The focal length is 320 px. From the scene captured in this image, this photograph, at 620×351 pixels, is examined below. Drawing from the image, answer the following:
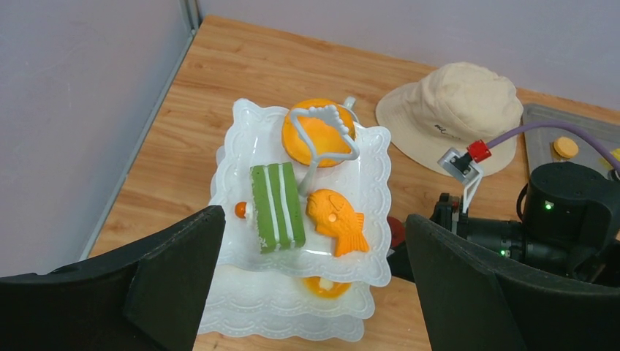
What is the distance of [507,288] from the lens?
0.070m

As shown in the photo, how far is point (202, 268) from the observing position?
0.123m

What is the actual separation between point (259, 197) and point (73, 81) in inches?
14.10

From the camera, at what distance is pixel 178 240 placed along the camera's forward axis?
0.101 metres

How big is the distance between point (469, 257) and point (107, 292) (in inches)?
3.62

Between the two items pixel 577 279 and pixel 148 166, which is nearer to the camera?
pixel 577 279

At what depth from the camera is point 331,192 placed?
25.5 centimetres

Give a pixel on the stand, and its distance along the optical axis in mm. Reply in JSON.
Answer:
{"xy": [248, 139], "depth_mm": 275}

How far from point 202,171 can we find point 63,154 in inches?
7.45

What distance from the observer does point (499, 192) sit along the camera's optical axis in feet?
1.973

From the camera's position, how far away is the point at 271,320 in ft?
1.443

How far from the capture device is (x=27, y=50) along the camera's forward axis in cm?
33.9

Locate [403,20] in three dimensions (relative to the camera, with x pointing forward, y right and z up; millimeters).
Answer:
(636, 178, 321)

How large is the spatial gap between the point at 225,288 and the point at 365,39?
0.588 meters

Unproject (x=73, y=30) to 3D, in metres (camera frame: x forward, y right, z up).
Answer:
(0.394, -0.306, 0.188)

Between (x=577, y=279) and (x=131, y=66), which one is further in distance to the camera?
(x=131, y=66)

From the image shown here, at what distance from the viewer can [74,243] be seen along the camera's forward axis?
47.6 centimetres

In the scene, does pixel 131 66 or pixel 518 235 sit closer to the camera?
pixel 518 235
